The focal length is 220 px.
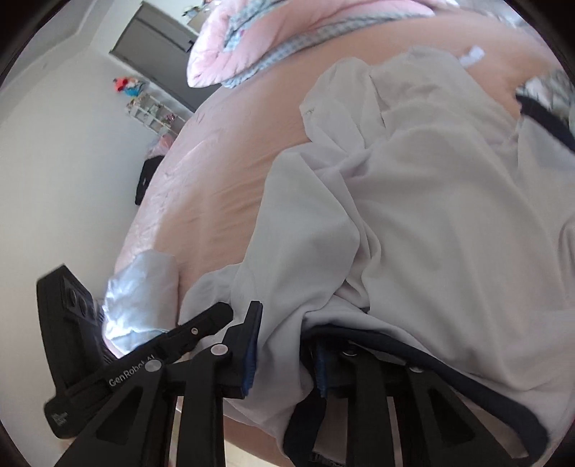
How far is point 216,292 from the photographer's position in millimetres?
178

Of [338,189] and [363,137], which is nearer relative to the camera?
[338,189]

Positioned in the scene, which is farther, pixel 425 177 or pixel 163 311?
pixel 163 311

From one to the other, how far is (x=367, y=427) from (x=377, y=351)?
0.037 metres

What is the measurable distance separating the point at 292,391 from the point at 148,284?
232 mm

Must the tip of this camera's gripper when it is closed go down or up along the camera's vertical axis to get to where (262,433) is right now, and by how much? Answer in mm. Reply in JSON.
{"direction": "down", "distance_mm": 102}

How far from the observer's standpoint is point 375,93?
165mm

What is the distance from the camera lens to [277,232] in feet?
0.427

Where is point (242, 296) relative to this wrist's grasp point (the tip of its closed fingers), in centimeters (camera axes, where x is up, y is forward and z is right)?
(0.4, 2.0, -3.2)

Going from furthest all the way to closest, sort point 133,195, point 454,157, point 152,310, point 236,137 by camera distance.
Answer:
point 133,195, point 236,137, point 152,310, point 454,157

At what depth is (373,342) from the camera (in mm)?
76

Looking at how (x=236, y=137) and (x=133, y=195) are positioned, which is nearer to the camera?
(x=236, y=137)

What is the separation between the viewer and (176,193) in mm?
477

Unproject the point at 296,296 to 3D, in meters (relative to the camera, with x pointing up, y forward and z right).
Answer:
(-0.023, 0.108, 0.004)

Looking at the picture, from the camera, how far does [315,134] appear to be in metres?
0.207

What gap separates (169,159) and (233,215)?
77.3cm

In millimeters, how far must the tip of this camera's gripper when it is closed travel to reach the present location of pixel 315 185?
77

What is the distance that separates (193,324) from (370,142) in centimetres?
19.0

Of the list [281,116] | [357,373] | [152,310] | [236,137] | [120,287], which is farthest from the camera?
[236,137]

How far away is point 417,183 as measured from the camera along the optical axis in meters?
0.111

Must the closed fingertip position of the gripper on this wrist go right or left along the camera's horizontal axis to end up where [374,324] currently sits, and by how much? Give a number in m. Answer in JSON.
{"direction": "right", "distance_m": 0.036}

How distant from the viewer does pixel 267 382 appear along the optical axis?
9.5 centimetres

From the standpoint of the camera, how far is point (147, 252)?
10.48 inches

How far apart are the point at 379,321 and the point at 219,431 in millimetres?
74

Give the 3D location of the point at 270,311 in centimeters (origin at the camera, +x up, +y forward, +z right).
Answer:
(-2.9, 10.5, -0.8)

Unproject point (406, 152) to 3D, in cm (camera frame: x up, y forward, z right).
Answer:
(6.3, 11.8, 7.7)

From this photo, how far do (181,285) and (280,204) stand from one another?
0.686ft
